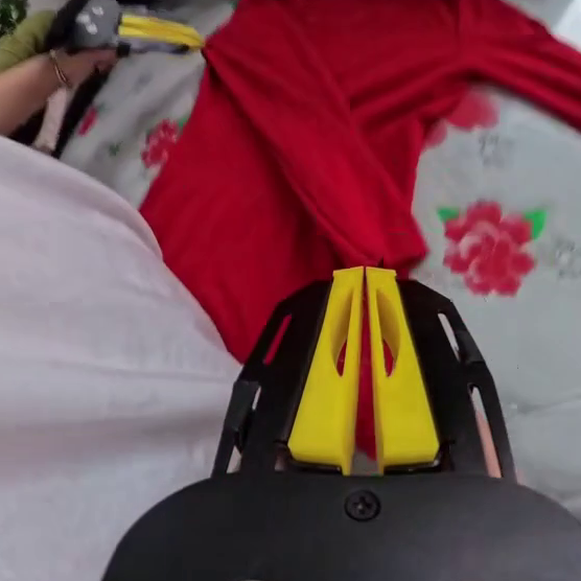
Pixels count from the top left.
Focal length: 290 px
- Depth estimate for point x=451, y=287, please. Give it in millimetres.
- 193 mm
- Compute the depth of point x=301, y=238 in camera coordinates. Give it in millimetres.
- 239 mm
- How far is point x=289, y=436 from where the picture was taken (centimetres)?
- 6 cm
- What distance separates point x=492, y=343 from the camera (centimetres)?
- 18 cm
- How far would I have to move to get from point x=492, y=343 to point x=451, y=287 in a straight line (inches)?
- 2 in
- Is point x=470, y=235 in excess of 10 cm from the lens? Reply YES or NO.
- YES
